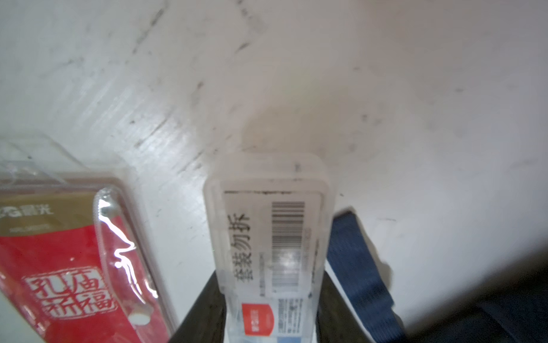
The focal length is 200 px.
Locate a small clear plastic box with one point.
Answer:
(271, 225)

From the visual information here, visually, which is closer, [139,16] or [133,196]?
[139,16]

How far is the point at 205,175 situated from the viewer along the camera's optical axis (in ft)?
0.307

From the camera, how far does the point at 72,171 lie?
87 millimetres

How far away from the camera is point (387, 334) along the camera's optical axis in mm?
169

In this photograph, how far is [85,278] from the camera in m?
0.107

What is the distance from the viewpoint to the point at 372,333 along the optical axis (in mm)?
167

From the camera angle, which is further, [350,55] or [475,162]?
[475,162]

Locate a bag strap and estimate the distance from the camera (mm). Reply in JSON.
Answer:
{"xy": [363, 269], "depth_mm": 122}

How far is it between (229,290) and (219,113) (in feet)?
0.212

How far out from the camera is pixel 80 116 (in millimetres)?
79

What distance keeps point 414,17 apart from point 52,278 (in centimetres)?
20.4

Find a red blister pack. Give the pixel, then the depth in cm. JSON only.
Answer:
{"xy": [64, 269], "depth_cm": 10.2}

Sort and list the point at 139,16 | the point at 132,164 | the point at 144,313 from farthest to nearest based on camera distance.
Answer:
the point at 144,313
the point at 132,164
the point at 139,16

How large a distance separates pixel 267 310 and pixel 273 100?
0.078 meters

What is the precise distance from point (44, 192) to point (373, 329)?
0.735 feet

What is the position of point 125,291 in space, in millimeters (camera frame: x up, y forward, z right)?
(-66, 116, -88)

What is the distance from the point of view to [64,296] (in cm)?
11.0

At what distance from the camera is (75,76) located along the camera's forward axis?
0.239ft

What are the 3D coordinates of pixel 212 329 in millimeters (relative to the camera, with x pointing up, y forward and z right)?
(-52, 71, -22)
